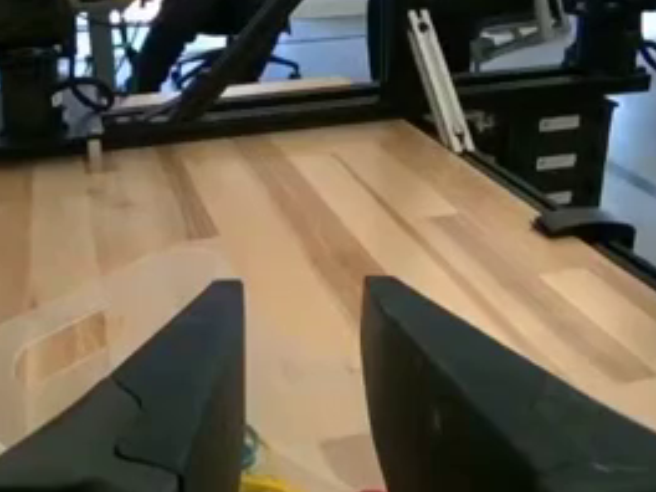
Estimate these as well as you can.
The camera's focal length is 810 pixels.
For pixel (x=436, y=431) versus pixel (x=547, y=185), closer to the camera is pixel (x=436, y=431).
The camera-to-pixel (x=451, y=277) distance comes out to 20 in.
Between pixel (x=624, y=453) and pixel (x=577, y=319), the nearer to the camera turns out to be pixel (x=624, y=453).
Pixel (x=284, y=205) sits 25 in from the camera.
